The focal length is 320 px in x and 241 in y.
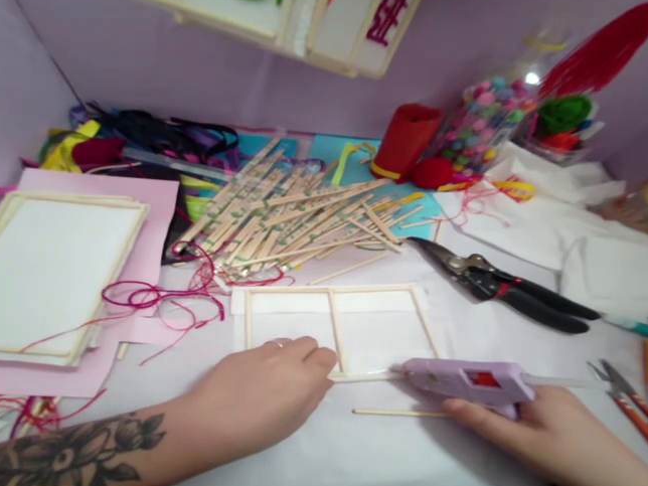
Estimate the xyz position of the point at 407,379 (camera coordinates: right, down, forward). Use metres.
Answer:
(0.070, 0.151, 0.246)

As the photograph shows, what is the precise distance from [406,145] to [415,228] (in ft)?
0.420

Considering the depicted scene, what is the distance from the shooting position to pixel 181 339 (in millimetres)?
260

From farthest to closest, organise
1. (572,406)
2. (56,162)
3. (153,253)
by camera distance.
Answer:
(56,162), (153,253), (572,406)

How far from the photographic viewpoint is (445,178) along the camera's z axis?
17.41 inches

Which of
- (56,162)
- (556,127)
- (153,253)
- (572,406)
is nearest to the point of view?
(572,406)

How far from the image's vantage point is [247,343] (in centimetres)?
26.5

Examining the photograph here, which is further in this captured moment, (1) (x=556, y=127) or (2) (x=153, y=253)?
(1) (x=556, y=127)

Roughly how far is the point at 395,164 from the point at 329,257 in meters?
0.196

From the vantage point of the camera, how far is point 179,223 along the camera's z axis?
13.99 inches

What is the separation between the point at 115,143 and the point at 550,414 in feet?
1.743

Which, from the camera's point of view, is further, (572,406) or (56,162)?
(56,162)

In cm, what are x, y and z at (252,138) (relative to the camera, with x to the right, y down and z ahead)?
(-10.0, -18.6, 46.8)

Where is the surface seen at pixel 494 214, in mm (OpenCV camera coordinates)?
(215, -43, 431)

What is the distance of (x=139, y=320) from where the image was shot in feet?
0.868

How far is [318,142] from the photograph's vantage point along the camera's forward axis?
0.510m

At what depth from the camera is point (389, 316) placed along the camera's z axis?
304 mm

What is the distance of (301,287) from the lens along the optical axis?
0.314 meters

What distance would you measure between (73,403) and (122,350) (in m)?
0.059

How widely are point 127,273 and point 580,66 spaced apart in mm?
427

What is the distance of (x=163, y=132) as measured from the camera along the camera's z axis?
45.9cm

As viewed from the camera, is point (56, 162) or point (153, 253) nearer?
point (153, 253)

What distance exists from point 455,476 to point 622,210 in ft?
1.425
